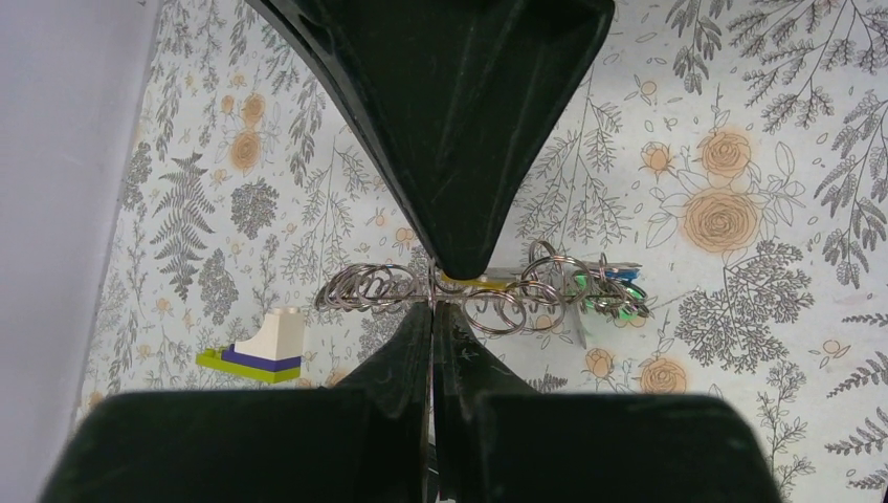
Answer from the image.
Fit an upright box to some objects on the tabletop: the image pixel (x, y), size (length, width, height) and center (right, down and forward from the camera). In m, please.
- toy brick: [281, 334]; [0.047, 0.041, 0.033]; [-0.151, 0.070, 0.395] m
- toy brick: [229, 354]; [0.063, 0.011, 0.033]; [-0.158, 0.094, 0.396] m

